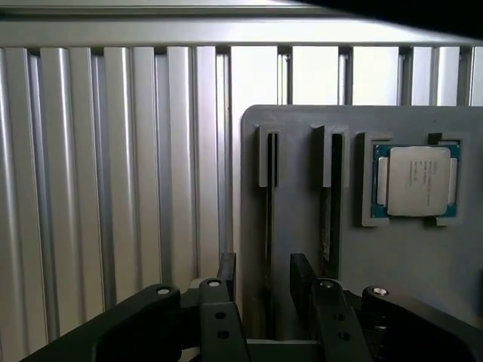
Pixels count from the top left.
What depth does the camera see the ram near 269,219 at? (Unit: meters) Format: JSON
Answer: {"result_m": 0.180}
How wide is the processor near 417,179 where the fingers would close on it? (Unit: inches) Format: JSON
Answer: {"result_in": 2.0}
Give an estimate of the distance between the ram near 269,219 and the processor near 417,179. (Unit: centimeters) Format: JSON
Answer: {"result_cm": 9.3}
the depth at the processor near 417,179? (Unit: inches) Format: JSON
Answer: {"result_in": 7.0}
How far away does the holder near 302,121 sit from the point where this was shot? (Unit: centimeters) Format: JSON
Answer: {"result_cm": 18.9}
